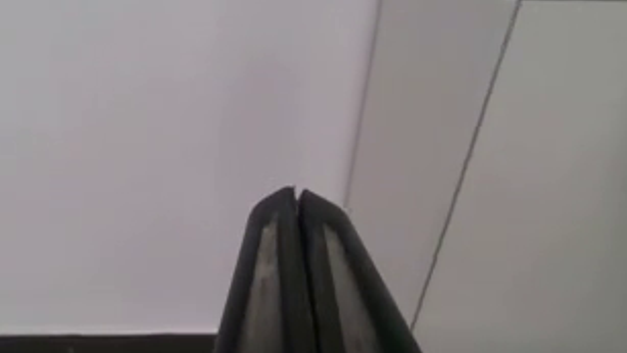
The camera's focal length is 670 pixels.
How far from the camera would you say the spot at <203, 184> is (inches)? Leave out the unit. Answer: 31.4
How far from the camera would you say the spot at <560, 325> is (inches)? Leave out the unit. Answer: 23.5
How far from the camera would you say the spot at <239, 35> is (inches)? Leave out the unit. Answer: 26.8
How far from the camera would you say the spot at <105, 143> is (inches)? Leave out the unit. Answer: 29.3
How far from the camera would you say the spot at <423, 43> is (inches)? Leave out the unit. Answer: 21.2
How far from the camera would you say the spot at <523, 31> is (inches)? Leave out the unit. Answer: 15.5
